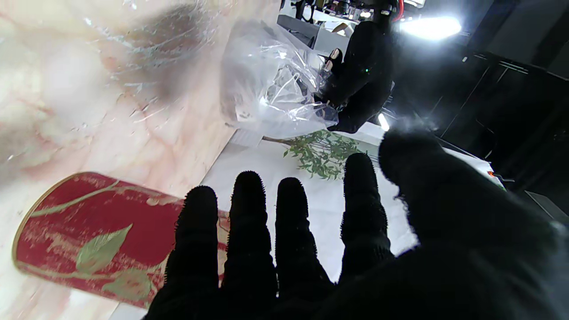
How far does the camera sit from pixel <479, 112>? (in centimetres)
257
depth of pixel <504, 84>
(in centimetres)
234
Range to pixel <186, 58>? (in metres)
0.37
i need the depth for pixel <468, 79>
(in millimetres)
2464
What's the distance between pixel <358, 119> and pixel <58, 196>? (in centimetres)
31
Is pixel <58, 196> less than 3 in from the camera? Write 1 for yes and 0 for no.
0
